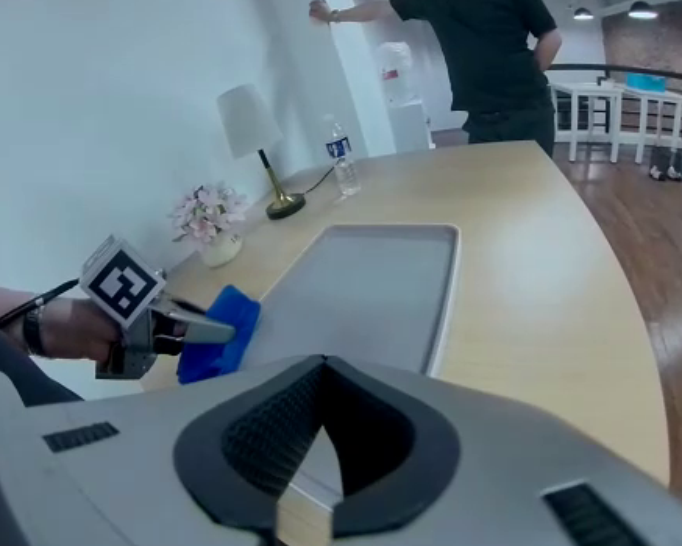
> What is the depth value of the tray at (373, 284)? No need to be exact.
approx. 342 millimetres
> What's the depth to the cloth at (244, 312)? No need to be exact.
approx. 318 millimetres
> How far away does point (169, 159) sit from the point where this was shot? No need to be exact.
approx. 578 millimetres
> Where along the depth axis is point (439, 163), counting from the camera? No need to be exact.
approx. 643 millimetres
